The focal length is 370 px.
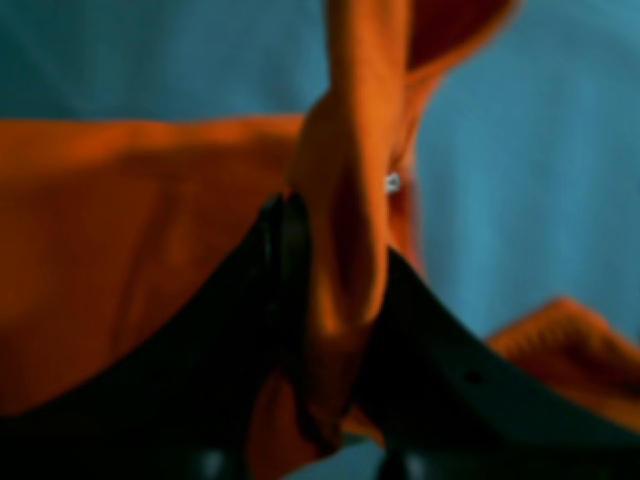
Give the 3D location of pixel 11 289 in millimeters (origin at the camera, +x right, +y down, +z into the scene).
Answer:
(-151, 24, 176)

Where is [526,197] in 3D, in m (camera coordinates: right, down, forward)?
(0.128, -0.026, 0.229)

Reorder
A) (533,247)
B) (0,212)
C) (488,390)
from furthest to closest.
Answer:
(533,247) > (0,212) > (488,390)

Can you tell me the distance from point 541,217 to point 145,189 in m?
0.230

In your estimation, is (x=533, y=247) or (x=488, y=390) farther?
(x=533, y=247)

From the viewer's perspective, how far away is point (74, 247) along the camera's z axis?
17.6 cm

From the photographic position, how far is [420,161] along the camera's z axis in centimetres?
22.3

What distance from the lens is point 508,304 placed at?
220 millimetres

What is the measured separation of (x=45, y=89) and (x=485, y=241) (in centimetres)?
27.1

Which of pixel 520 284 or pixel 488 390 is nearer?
pixel 488 390

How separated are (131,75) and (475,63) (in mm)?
211

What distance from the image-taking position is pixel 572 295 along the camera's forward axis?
22.5cm

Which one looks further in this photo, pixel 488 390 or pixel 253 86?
pixel 253 86

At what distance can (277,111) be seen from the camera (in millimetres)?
218

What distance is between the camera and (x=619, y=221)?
23.5cm

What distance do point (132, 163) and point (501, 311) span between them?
8.67 inches

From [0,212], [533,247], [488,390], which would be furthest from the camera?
[533,247]

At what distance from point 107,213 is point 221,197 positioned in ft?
0.181

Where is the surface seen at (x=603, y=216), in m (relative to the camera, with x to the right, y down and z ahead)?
(0.180, -0.015, 0.234)

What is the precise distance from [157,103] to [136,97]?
1.2 cm

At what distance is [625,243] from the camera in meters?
0.233

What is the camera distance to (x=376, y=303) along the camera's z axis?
0.079m

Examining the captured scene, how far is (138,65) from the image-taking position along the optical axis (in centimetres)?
21.2
